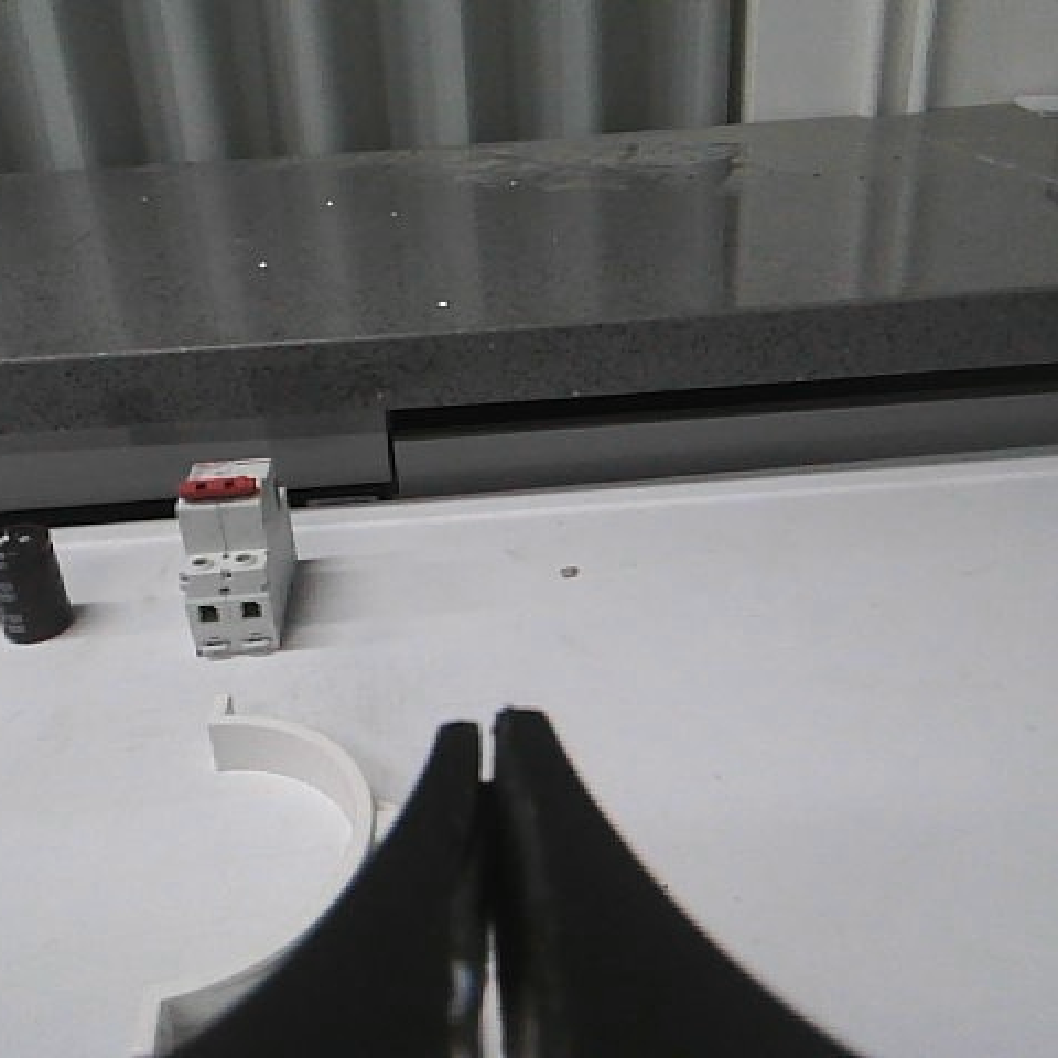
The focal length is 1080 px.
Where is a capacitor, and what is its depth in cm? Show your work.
Pixel: (18, 552)
Opposite edges: (7, 527), (45, 637)
Size in the image = √((45 − 7)² + (637 − 527)²) = 116 px
Real size ≈ 5.2 cm
Distance from the camera = focal length × real size / size in the image = 1080 × 5.2 / 116 = 48.4 cm
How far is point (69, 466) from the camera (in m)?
0.57
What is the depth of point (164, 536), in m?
0.57
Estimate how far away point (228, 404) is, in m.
0.55
